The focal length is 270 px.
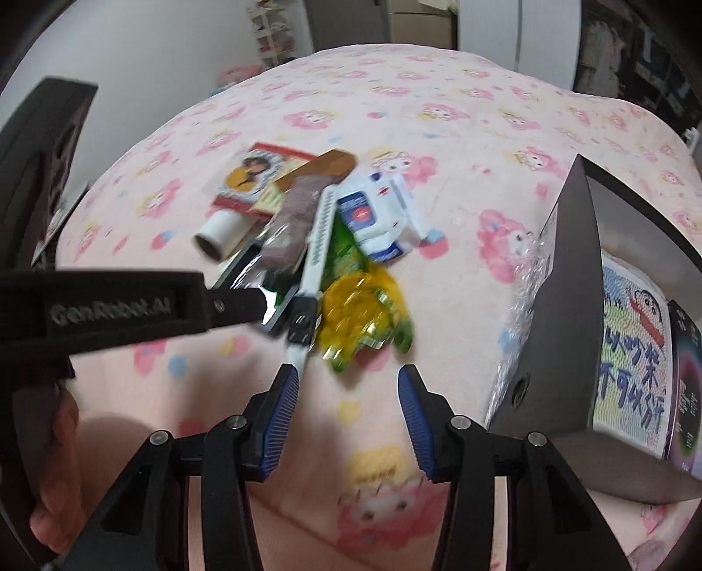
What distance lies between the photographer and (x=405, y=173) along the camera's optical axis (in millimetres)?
284

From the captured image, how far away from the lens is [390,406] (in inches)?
6.84

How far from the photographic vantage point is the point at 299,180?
254 mm

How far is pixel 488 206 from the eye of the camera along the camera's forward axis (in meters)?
0.243

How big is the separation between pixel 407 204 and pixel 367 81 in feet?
1.671

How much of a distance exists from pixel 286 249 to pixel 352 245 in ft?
0.184

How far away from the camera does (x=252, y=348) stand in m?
0.203

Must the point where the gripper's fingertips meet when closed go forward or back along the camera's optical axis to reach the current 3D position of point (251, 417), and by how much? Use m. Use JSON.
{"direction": "back", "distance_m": 0.052}

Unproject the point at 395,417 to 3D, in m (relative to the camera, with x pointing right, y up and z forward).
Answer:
(0.032, -0.080, 0.169)

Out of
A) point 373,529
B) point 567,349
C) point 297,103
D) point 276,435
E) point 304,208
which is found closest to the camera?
point 276,435

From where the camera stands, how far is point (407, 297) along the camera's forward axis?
20.9 cm

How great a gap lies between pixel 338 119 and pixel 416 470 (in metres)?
0.476

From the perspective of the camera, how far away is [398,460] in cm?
15.6

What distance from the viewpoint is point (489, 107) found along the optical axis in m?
0.382

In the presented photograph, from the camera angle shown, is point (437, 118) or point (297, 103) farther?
point (297, 103)

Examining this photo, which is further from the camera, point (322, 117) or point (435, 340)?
point (322, 117)

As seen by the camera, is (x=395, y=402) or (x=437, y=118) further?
(x=437, y=118)

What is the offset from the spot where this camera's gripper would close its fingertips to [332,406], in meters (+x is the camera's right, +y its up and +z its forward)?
(-0.012, -0.037, 0.050)

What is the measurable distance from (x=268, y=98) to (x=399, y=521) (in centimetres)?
75.6

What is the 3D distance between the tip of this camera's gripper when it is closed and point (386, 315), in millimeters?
69

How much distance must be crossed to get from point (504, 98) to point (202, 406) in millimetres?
758

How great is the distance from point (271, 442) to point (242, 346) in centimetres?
14.6

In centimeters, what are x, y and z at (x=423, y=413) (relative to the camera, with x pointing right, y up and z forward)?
(2.6, -3.9, 8.6)

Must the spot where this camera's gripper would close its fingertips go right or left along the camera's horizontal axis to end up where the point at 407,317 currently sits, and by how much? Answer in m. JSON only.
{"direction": "right", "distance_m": 0.041}

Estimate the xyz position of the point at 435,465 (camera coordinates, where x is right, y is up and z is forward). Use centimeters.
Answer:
(2.5, -4.8, 6.5)

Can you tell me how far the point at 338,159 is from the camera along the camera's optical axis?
0.305m

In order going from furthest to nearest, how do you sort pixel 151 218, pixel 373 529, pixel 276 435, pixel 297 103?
pixel 297 103 > pixel 151 218 > pixel 373 529 > pixel 276 435
